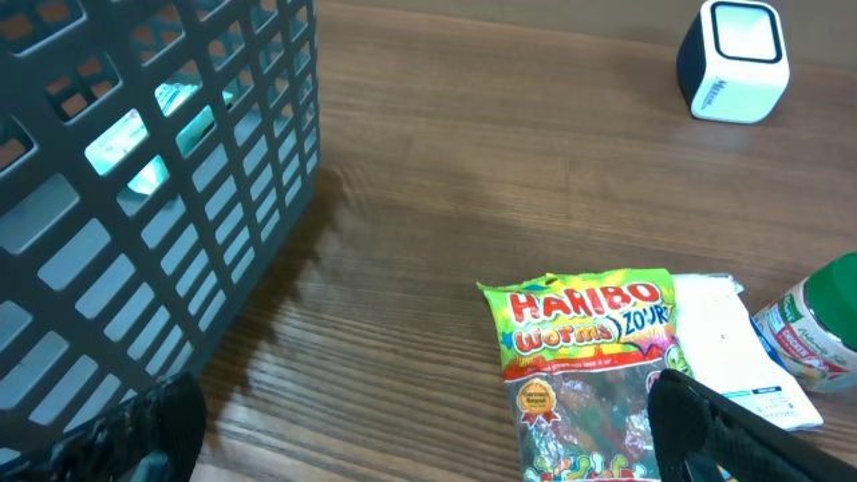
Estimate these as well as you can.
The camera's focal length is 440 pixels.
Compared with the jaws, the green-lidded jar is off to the right.
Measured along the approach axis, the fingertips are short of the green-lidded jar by 155mm.
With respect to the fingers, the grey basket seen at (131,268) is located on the left.
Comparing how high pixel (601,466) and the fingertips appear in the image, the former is lower.
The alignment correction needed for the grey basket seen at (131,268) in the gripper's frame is 132mm to the left and 23mm down.
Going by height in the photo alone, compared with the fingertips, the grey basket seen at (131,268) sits higher.
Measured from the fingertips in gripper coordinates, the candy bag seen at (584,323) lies 104mm to the right, 104mm down and 165mm forward.
